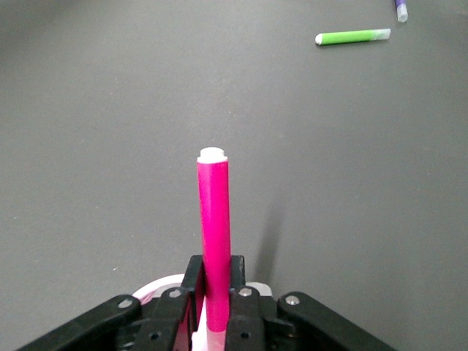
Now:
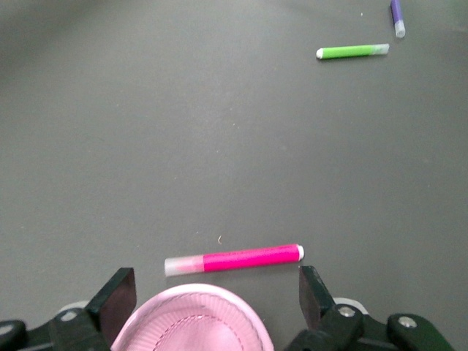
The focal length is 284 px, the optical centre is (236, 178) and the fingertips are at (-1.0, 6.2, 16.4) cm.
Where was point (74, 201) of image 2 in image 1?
[68, 191]
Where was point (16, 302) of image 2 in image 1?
[12, 292]
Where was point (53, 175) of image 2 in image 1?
[46, 165]
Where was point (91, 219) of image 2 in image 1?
[85, 209]
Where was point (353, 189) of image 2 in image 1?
[351, 177]
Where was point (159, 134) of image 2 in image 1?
[153, 123]
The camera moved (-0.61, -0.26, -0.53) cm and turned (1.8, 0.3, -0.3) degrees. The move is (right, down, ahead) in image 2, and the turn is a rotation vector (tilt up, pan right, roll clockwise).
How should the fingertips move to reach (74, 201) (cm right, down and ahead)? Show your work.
Match in image 1: (68, 191)
Lens distortion: small
With the camera's turn undone = (68, 191) rotated by (-1.8, -0.3, 0.3) degrees = (66, 199)
Parallax in x = 66 - 74 = -8 px, too small to triangulate
Depth by eye ≈ 29.6 cm
Right of the camera = (x - centre x) * depth / focal length = (74 - 236) * 29.6 / 284 = -16.9 cm
Down from the camera = (y - centre y) * depth / focal length = (201 - 178) * 29.6 / 284 = 2.4 cm
Offset = (right, down, depth) - fingertips = (-16.9, 2.4, 29.6) - (-1.0, 6.2, 16.4) = (-15.9, -3.8, 13.2) cm
Between the fingers? no
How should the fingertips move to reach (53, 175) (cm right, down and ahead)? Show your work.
Match in image 1: (46, 165)
Lens distortion: small
With the camera's turn undone = (46, 165) rotated by (-1.8, -0.3, 0.3) degrees = (44, 173)
Parallax in x = 44 - 53 = -9 px, too small to triangulate
Depth by eye ≈ 31.1 cm
Right of the camera ≈ -20.2 cm
Down from the camera ≈ -0.3 cm
Offset = (right, down, depth) - fingertips = (-20.2, -0.3, 31.1) - (-1.0, 6.2, 16.4) = (-19.2, -6.5, 14.7) cm
Between the fingers? no
